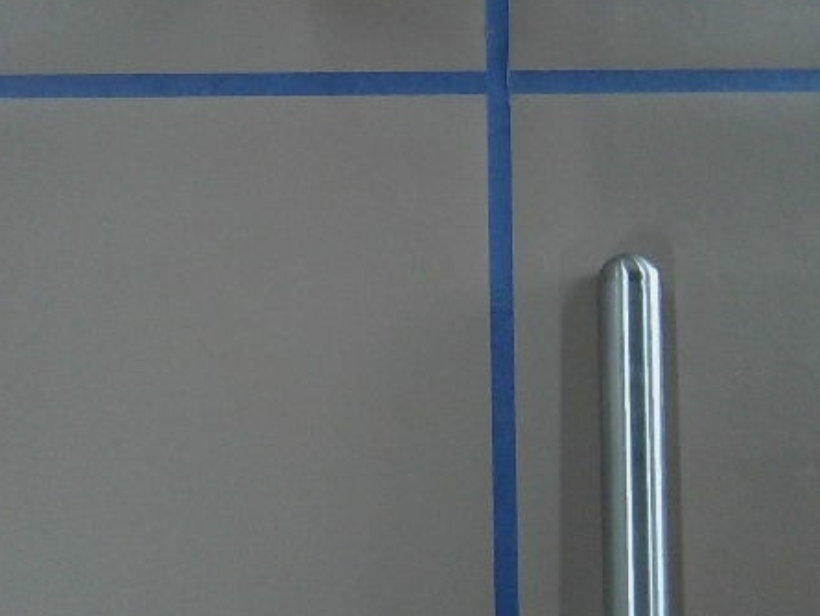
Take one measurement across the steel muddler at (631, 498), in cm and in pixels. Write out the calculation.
Physical size: about 2.6 cm
Endpoints: (603, 498), (669, 498)
Size in pixels = 669 - 603 = 66 px
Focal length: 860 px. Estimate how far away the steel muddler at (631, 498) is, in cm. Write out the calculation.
Depth = focal length * physical size / size in pixels = 860 * 2.6 / 66 = 33.9 cm
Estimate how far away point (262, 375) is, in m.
0.356
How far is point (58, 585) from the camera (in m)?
0.353
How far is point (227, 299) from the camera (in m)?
0.357
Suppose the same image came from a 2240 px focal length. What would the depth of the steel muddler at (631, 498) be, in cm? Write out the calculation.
Depth = focal length * physical size / size in pixels = 2240 * 2.6 / 66 = 88.2 cm
